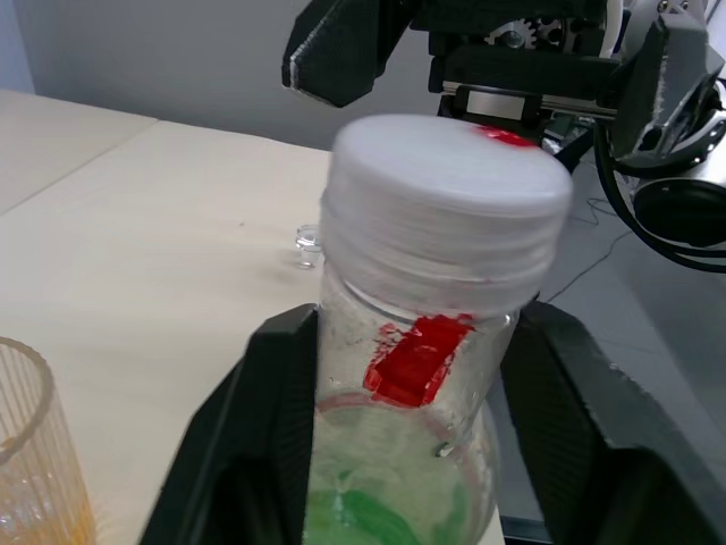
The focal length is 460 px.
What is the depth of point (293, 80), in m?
0.092
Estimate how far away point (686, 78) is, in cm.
8.0
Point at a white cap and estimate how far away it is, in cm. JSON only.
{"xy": [442, 216], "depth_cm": 6.2}
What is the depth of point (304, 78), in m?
0.094
